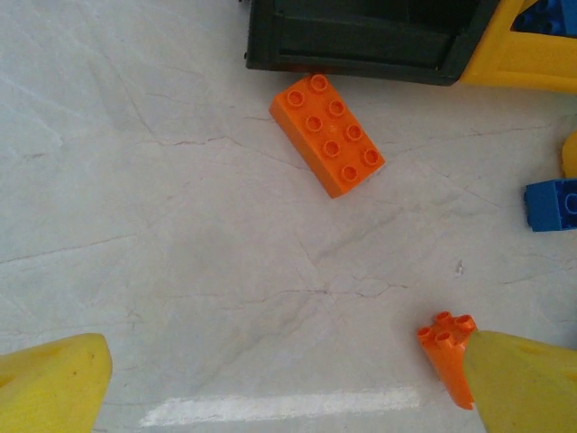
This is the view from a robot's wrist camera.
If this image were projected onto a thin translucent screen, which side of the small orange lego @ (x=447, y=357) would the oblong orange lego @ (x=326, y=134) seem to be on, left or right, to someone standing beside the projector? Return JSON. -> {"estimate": "left"}
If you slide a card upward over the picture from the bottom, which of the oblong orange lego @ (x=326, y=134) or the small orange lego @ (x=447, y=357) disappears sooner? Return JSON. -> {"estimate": "the small orange lego"}
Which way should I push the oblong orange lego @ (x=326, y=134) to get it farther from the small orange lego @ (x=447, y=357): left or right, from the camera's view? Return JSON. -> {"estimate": "left"}
